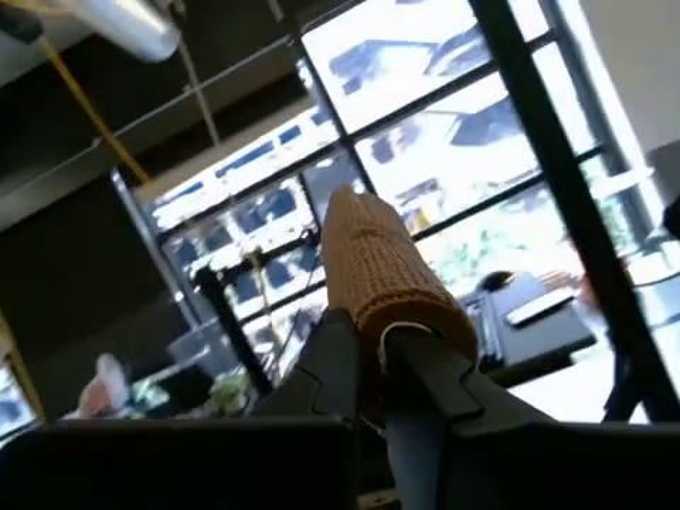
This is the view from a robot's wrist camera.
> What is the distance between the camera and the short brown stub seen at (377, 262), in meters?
0.11 m
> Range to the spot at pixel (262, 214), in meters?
3.35 m
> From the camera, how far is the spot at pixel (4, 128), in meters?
3.23 m
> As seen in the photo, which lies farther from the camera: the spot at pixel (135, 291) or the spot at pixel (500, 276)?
the spot at pixel (135, 291)
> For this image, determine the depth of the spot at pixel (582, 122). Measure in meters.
3.15 m
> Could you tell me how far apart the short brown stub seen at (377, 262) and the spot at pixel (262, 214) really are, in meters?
3.30 m
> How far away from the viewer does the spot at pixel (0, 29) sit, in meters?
2.51 m
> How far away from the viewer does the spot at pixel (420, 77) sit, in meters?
3.13 m
